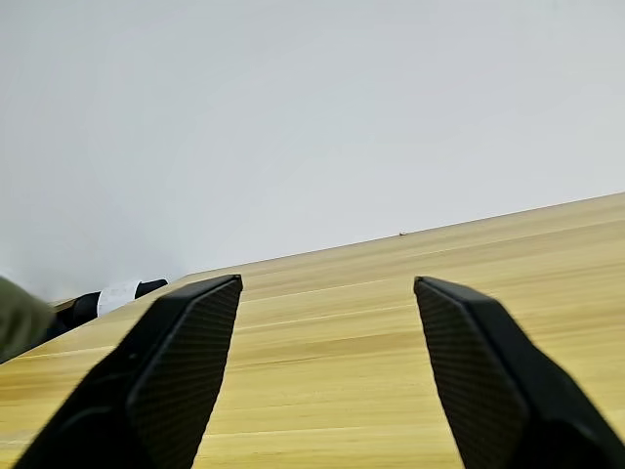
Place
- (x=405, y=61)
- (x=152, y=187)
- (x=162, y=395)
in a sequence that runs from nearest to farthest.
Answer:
(x=162, y=395)
(x=405, y=61)
(x=152, y=187)

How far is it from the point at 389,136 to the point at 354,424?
0.702 m

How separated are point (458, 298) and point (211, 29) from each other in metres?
0.918

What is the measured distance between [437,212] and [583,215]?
0.293m

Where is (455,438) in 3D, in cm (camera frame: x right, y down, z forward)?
(3.5, 4.6, 7.4)

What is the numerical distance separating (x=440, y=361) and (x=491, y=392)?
25mm

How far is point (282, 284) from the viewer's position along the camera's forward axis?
1.939ft

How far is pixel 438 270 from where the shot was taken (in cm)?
49.0

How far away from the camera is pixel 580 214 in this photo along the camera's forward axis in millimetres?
622

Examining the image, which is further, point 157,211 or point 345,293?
point 157,211

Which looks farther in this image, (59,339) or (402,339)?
(59,339)

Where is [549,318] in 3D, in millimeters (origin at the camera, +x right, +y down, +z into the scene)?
(232, 65, 296)

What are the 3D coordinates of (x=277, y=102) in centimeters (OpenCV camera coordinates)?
(-10.3, -39.0, 76.6)

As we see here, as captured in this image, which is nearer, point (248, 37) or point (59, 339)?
point (59, 339)

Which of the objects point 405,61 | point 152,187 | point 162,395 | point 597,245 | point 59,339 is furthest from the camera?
point 152,187

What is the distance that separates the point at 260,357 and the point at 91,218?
3.039ft

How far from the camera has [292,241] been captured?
88.0 cm

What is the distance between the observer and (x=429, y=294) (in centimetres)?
8.7

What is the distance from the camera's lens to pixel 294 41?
28.27 inches

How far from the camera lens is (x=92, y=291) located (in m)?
1.049

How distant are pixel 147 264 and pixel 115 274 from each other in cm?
13.5

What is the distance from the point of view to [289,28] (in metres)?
0.711

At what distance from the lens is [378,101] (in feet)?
2.413
